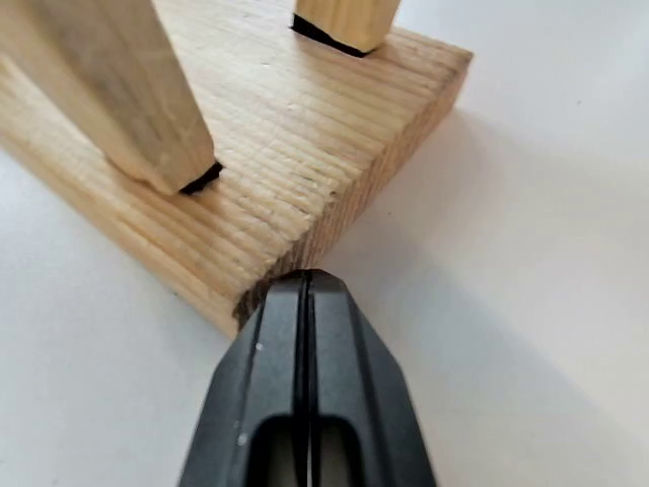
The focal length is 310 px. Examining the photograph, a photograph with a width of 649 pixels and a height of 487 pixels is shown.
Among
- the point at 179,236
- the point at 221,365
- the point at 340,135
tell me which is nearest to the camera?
the point at 221,365

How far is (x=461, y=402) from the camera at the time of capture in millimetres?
94

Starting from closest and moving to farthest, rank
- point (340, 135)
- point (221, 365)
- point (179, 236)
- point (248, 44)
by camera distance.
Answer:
1. point (221, 365)
2. point (179, 236)
3. point (340, 135)
4. point (248, 44)

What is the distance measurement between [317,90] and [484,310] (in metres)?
0.105

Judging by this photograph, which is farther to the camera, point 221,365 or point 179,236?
point 179,236

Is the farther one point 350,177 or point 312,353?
point 350,177

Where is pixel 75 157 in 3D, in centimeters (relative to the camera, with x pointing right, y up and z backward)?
(-8.4, 3.6, -10.7)

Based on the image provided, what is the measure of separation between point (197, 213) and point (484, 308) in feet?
0.331

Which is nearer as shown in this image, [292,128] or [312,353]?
[312,353]

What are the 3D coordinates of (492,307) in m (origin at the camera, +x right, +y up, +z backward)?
(0.062, -0.016, -0.109)

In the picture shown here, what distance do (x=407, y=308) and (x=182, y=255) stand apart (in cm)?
7.5

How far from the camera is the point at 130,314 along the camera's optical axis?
10.7 cm

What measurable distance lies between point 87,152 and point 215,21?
0.316ft

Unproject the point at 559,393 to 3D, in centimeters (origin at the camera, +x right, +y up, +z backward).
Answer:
(7.6, -4.1, -9.6)

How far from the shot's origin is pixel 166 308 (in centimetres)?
10.8

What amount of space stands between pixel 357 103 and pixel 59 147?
11.0 centimetres

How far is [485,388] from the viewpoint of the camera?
0.096m

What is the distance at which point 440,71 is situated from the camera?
0.136 m

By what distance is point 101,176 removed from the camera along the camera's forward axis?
10.2 centimetres

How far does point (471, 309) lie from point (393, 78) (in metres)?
0.099

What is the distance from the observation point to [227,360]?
0.206 ft

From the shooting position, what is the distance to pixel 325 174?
100 mm

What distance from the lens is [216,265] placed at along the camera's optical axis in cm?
8.3
